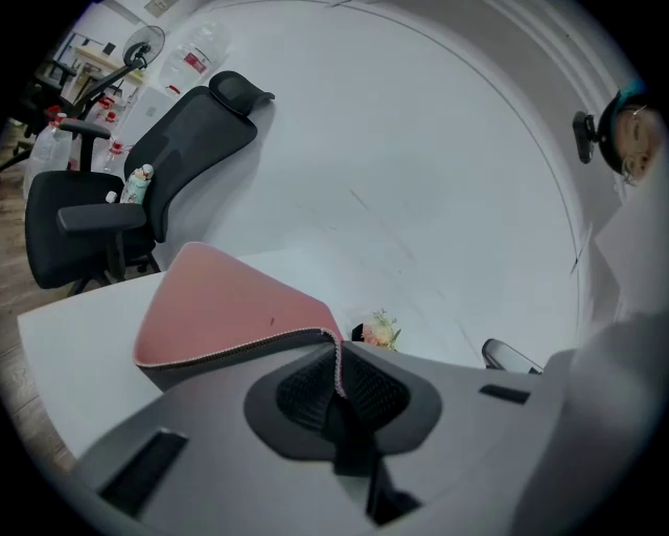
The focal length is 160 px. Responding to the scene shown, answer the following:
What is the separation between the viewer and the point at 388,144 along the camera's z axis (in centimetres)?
45.6

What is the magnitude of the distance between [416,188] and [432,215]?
107 mm

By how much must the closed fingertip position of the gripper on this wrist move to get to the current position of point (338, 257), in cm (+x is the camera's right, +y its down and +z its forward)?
(0.3, -9.3, 42.8)

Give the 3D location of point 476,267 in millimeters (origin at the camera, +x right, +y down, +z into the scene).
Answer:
(567, -4, 510)

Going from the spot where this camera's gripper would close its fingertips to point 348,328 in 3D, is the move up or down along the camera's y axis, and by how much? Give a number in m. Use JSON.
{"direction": "down", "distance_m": 0.175}

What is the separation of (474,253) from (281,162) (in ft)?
2.65

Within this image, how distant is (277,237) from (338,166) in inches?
12.73

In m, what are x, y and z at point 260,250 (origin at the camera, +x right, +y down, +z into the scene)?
(-0.274, -0.066, 0.550)

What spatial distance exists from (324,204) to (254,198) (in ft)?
0.87

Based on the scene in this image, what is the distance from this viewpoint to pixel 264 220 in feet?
1.74

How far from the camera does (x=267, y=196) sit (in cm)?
51.4

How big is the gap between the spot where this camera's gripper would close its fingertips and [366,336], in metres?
0.38

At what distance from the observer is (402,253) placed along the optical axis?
52.3cm

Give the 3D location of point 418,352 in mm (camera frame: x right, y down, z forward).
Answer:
(359, 360, 585)

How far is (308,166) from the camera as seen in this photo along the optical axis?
0.49 metres

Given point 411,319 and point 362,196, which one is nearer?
point 362,196

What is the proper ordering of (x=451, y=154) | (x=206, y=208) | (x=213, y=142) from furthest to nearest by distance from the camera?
(x=206, y=208)
(x=451, y=154)
(x=213, y=142)

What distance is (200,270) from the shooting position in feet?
0.66

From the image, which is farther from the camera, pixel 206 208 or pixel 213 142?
pixel 206 208

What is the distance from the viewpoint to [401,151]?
18.00 inches

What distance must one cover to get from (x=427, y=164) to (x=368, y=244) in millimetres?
368

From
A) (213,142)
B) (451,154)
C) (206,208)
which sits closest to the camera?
(213,142)

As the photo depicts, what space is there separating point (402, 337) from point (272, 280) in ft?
1.76

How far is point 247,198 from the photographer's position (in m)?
0.52

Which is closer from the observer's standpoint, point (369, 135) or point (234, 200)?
point (369, 135)

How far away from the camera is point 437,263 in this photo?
52.0 centimetres

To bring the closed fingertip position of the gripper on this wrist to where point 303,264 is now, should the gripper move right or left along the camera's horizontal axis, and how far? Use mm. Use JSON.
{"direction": "left", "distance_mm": 119}
